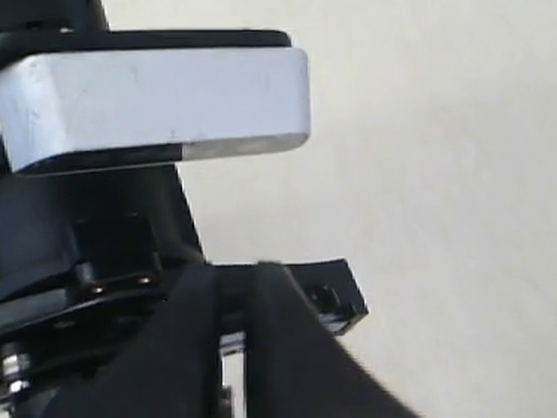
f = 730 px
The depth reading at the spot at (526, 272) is 45.7 centimetres.
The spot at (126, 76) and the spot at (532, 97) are 40.7 centimetres apart.
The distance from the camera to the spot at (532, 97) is 51.5 centimetres.
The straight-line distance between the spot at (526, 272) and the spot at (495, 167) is 7.3 centimetres.
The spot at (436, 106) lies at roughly 52.3 centimetres from the camera.
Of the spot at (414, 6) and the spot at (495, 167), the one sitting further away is the spot at (414, 6).
